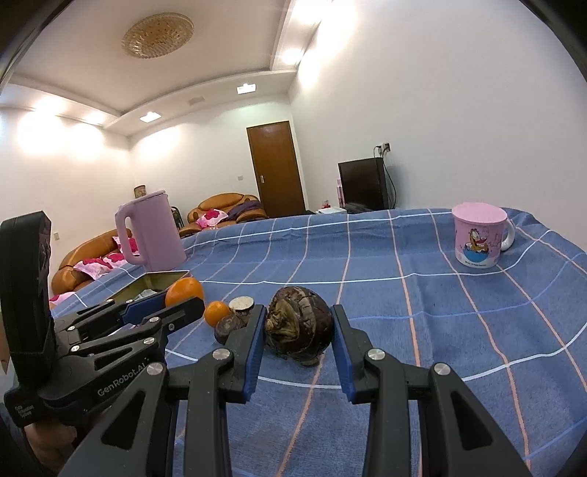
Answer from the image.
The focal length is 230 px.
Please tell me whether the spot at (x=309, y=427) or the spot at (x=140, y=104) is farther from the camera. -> The spot at (x=140, y=104)
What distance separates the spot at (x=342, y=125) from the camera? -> Roughly 2.1 meters
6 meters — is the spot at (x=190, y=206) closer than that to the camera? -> Yes
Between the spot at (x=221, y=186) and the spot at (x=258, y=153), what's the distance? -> Roughly 1.0 meters
